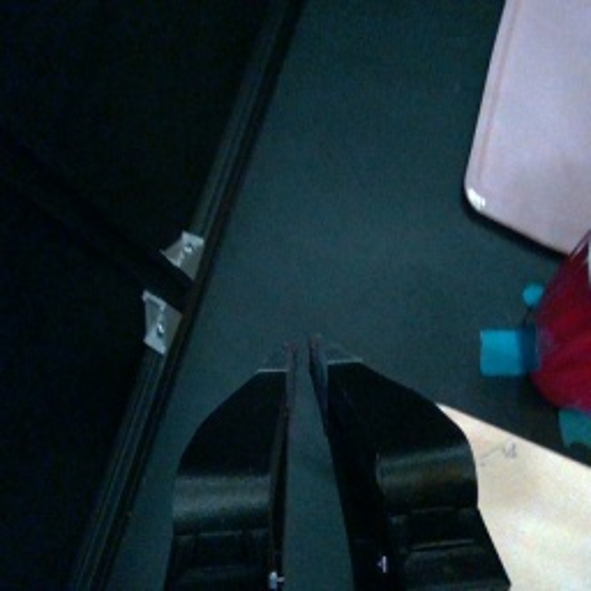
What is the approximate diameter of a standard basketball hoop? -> A standard basketball hoop is approximately 46 centimetres, or 18 inches, in diameter.
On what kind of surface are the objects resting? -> A dark, flat surface
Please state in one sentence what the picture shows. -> The picture shows a black two-fingered gripper above a dark surface, with a pink flat object, a red item with blue parts and a pale board along the right side.
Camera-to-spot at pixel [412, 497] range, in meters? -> 0.071 m
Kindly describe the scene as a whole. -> A black gripper with two fingers reaches in from the bottom of a dimly lit view over a dark, flat surface. On the right are a pink flat object with rounded corners, a red item with blue parts and a pale, flat board, all only partly in view. On the left, a black frame with two small silver-coloured brackets borders very dark panels.
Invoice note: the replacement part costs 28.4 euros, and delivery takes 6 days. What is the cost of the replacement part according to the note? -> The replacement part costs 28.4 euros.
